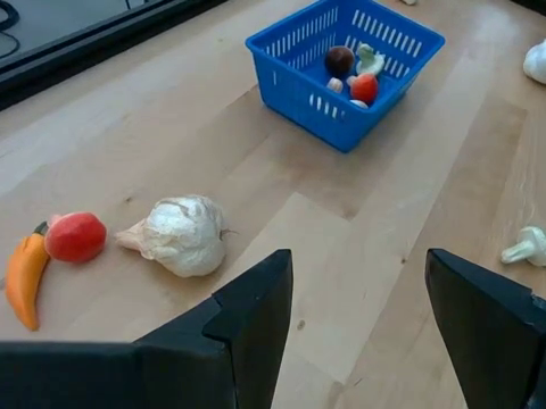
Question: The garlic bulb at pixel (175, 238) sits on which side of the fingers, left or right?
1: right
2: left
Answer: 2: left

Question: Tell me how far into the scene the garlic bulb at pixel (175, 238) sits, measured from the camera.
1: 187 millimetres
2: 536 millimetres
3: 316 millimetres
Answer: 1: 187 millimetres

Question: Distance the end effector must still advance to draw even with the blue basket at pixel (347, 23)?
1: 153 millimetres
2: 311 millimetres
3: 1295 millimetres
4: 635 millimetres
Answer: 2: 311 millimetres

Question: up/down in my cam frame to face the blue basket at pixel (347, 23)
1: down
2: up
Answer: 2: up

